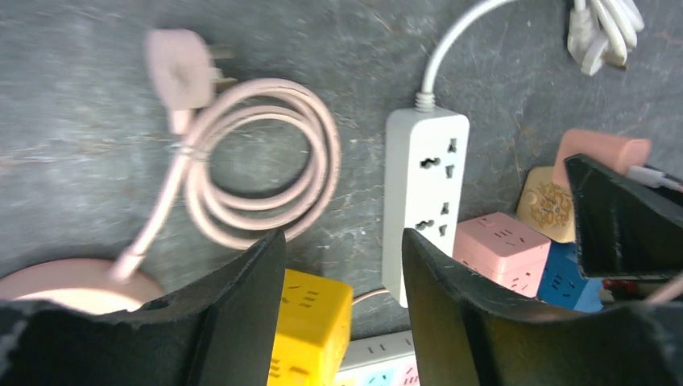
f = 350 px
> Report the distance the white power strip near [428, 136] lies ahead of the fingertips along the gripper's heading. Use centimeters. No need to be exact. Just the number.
9
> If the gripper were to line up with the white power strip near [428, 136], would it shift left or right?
right
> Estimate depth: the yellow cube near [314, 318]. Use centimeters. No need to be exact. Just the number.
21
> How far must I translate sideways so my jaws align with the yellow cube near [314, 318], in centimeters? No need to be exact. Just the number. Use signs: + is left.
+2
